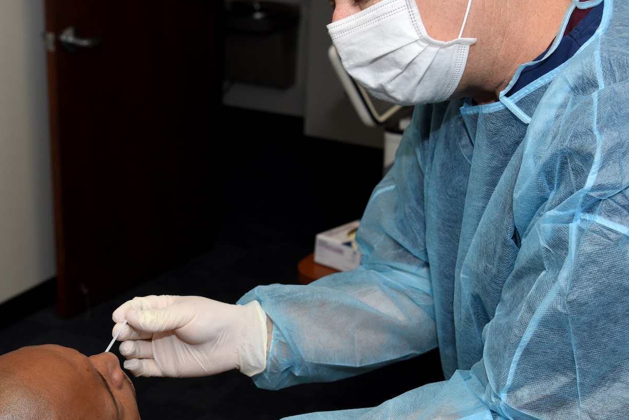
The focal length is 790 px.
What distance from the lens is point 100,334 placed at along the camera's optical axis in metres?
2.78

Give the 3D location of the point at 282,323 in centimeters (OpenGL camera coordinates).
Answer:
(-5, -16, -112)

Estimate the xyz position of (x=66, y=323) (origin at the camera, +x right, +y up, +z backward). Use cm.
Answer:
(-91, -42, -283)

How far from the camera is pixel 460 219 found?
1098 millimetres

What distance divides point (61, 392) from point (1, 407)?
79mm

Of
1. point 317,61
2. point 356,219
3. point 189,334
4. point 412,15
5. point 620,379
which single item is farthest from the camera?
point 317,61

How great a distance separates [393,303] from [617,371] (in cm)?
45

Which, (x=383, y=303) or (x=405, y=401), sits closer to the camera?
(x=405, y=401)

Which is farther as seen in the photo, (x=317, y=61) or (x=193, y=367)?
(x=317, y=61)

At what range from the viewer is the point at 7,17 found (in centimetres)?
254

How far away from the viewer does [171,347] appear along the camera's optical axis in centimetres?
118

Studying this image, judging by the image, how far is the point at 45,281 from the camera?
2934 millimetres

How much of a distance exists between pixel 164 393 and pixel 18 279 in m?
0.77

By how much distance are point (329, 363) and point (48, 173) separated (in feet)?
6.59

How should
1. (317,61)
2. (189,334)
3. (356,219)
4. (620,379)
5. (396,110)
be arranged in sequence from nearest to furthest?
(620,379) < (189,334) < (396,110) < (356,219) < (317,61)

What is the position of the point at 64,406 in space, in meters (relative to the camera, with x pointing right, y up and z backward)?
(-0.30, -0.24, -0.92)

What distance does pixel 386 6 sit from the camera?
93 cm

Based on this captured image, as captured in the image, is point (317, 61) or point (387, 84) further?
point (317, 61)

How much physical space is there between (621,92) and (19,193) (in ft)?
7.76

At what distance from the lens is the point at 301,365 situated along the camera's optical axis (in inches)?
44.3

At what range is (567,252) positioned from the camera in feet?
2.50

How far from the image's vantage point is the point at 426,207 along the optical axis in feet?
3.77

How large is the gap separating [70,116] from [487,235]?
1.99m
